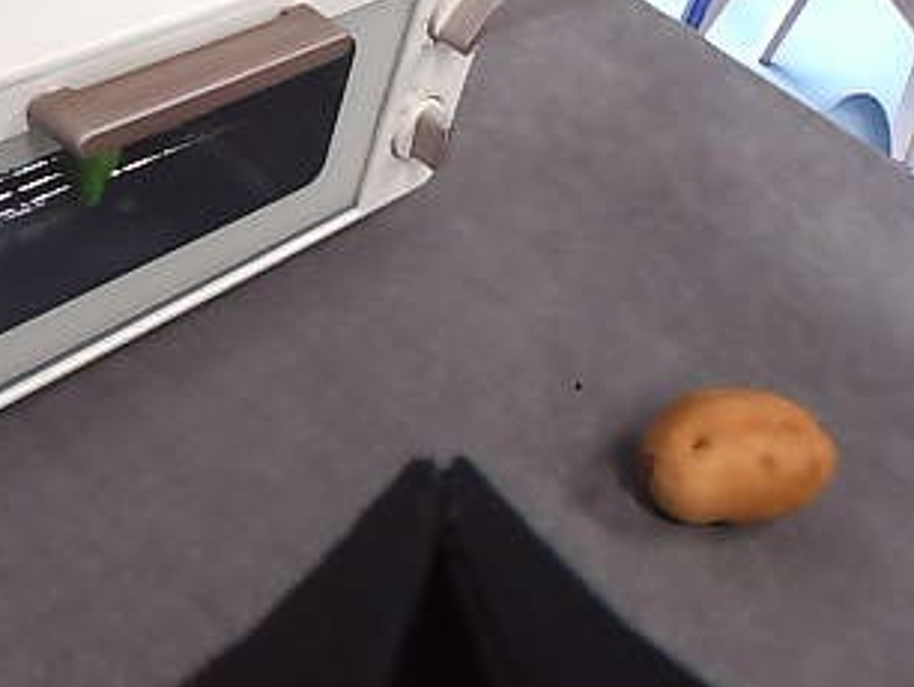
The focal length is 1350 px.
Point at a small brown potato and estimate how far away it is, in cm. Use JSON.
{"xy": [736, 455], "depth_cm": 61.8}
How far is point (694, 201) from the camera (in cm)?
84.3
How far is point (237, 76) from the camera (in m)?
0.498
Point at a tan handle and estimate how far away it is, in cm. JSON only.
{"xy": [100, 117], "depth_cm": 45.8}
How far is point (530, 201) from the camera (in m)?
0.801
